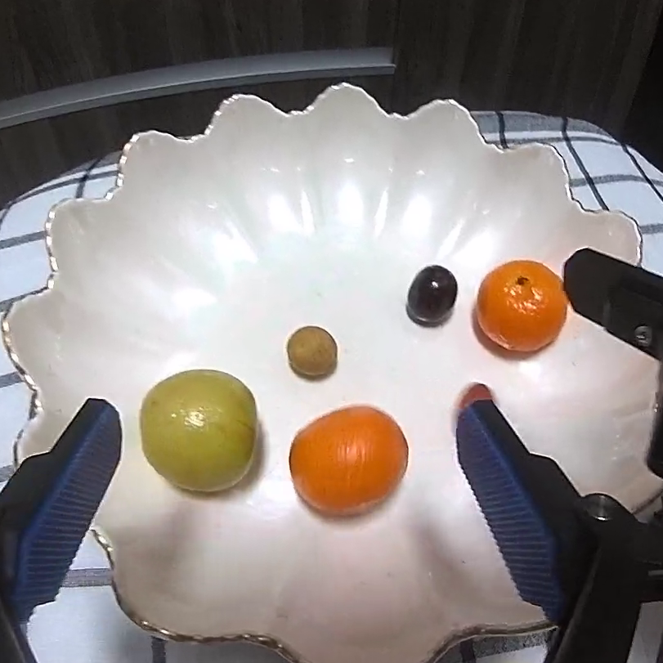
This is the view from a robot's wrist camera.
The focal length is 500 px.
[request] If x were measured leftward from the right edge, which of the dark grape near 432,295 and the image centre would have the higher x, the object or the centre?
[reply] the centre
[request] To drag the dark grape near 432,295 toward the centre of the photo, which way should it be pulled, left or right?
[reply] left
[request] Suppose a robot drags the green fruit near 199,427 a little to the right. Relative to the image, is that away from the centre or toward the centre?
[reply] toward the centre
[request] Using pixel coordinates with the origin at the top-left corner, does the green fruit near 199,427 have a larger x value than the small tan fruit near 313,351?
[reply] no
